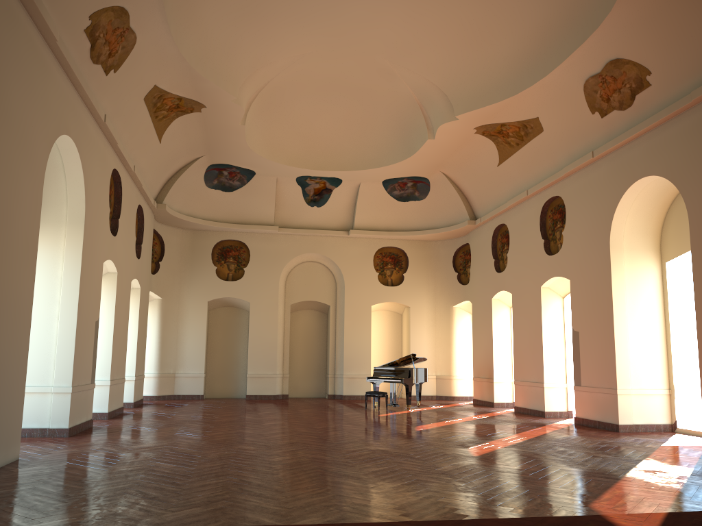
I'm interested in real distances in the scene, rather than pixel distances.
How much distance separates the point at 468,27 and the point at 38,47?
8.25 meters

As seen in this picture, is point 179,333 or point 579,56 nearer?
point 579,56

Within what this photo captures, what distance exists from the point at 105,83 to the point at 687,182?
9735 millimetres

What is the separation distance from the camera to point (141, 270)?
15.7m

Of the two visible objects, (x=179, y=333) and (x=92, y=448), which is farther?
(x=179, y=333)

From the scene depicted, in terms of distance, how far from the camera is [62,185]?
10.0 metres

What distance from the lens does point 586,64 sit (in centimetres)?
1112

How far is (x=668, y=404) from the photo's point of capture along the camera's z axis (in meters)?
11.5

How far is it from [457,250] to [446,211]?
1652 mm

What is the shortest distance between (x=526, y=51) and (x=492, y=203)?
567cm

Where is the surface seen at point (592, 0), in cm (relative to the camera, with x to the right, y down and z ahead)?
(401, -447, 1009)

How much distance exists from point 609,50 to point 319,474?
28.2ft

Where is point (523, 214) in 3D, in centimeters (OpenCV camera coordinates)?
(440, -139, 1550)

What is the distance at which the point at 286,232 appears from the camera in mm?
19712

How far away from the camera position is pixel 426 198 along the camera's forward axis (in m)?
19.4

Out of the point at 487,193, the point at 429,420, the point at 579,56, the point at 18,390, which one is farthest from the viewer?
the point at 487,193

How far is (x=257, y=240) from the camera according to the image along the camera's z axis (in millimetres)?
19684

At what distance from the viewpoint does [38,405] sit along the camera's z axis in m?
9.66

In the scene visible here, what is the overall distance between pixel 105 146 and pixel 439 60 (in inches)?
286

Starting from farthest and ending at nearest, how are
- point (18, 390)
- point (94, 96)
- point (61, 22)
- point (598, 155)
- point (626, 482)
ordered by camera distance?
point (598, 155)
point (94, 96)
point (61, 22)
point (18, 390)
point (626, 482)

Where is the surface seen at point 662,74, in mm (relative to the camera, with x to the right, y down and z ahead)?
(5123, -3205, 9995)

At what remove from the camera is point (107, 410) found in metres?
12.4
